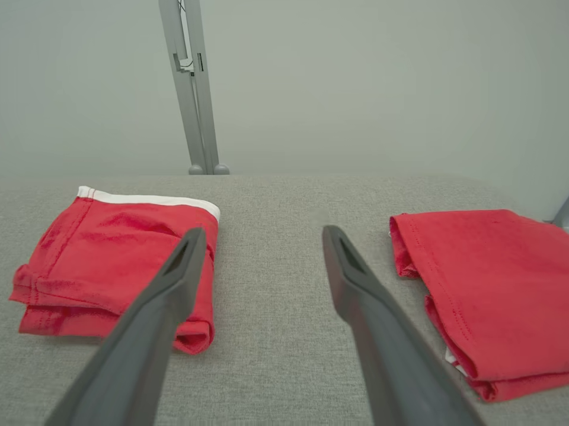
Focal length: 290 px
> Is the spot at pixel (159, 70) set back farther from the camera than the spot at pixel (456, 311)?
yes
> At what distance from the camera does the spot at pixel (332, 335) appear?
about 24.3 cm
> For this image, determine the depth of the spot at pixel (395, 19).
about 57.8 cm
> Please tell me whether the spot at pixel (299, 328) or the spot at pixel (165, 78) is farther from the camera.
the spot at pixel (165, 78)
> So how far away from us is the spot at pixel (390, 310) in this picture?
about 7.6 cm
> In three-dimensional space, how far apart are the spot at pixel (159, 70) and the spot at pixel (395, 19)?
about 49.4 cm
